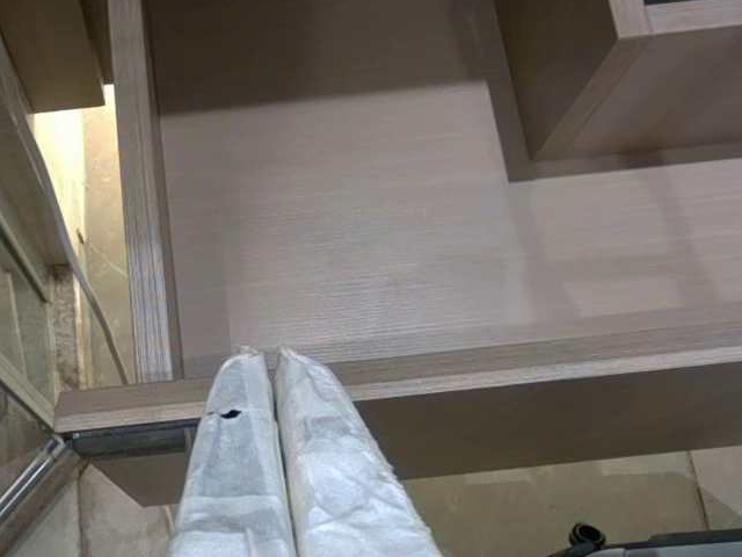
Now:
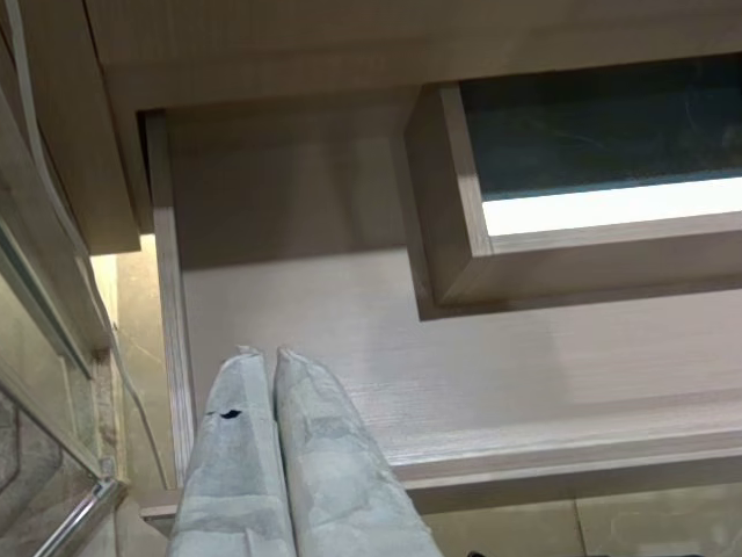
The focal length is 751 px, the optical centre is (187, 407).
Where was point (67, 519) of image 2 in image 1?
[13, 485]
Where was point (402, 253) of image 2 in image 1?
[480, 89]
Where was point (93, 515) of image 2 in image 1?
[47, 481]
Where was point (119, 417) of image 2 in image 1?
[84, 352]
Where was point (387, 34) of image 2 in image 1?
out of view
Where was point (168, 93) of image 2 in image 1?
out of view
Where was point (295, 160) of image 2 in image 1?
out of view
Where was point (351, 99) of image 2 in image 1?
out of view
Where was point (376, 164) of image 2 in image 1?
out of view
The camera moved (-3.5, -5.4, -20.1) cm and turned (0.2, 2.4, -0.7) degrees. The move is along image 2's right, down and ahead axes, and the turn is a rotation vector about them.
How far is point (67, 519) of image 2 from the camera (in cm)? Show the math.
Match in image 1: (13, 485)
Lens distortion: small
Corrected for the turn = (13, 485) rotated by (-0.2, -2.4, 0.7) degrees = (-22, 486)
Parallax in x = -22 − 67 = -89 px
Pixels from centre = -22 − 187 = -209 px
Depth = (focal length × move right − pixels from centre × move ahead) ÷ parallax = (751 × (-3.5) − (-209) × (-20.1)) ÷ (-89) = (-2628.5 − 4200.9) ÷ (-89) = -6829.4 ÷ (-89) = 76.7 cm
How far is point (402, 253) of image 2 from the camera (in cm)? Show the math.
Match in image 1: (480, 89)
Lens distortion: small
Corrected for the turn = (480, 89) rotated by (-0.2, -2.4, 0.7) degrees = (448, 100)
Parallax in y = 100 − 253 = -153 px
Pixels from centre = 100 − 407 = -307 px
Depth = (focal length × move down − pixels from centre × move ahead) ÷ parallax = (751 × (-5.4) − (-307) × (-20.1)) ÷ (-153) = (-4055.4 − 6170.7) ÷ (-153) = -10226.1 ÷ (-153) = 66.8 cm
